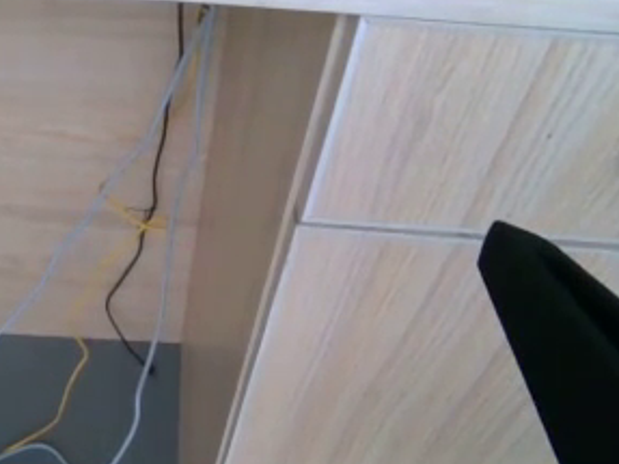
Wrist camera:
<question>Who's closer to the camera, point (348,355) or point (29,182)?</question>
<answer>point (348,355)</answer>
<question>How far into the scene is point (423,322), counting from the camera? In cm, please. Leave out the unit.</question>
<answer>46.4</answer>
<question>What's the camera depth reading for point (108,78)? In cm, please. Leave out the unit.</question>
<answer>94.2</answer>
